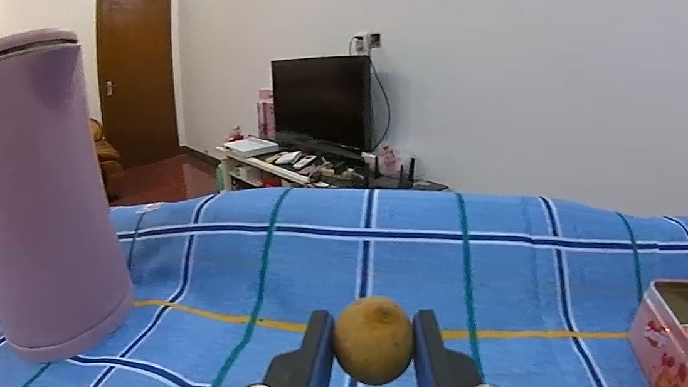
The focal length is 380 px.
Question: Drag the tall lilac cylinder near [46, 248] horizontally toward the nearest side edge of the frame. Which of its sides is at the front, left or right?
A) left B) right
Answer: A

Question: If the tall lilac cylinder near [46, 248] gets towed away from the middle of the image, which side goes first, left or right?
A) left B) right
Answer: A

